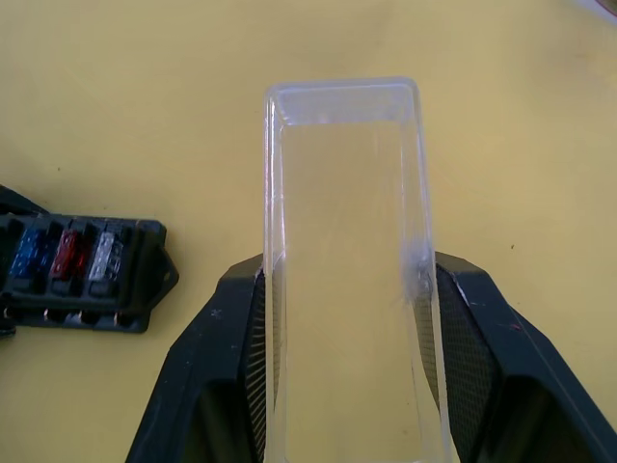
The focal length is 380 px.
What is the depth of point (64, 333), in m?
0.147
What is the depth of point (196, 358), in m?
0.062
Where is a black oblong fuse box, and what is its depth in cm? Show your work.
Location: (75, 272)
Edges: (84, 327), (90, 217)
Span in pixels = √((90 - 84)² + (327 - 217)²) = 110 px
Real span ≈ 4.1 cm
Depth = focal length · real span / span in pixels = 380 · 4.1 / 110 = 14.2 cm
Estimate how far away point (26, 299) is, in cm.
13.5
